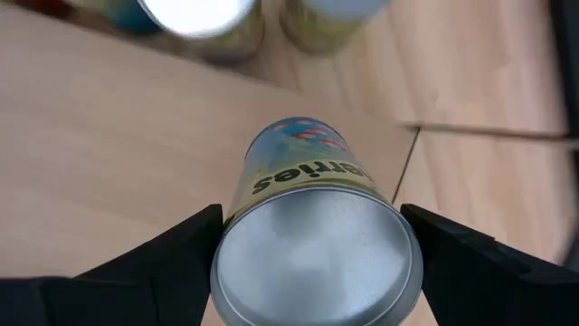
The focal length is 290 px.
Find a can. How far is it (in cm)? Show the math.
Pixel: (318, 258)
Endpoints: (226, 221), (404, 221)
Size in pixels = 404 - 226 = 178 px
Physical size ≈ 5.5 cm
Distance from the camera = focal length * physical size / size in pixels = 290 * 5.5 / 178 = 9.0 cm
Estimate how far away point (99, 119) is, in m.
0.214
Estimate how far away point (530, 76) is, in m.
0.263
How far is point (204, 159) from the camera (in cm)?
22.1
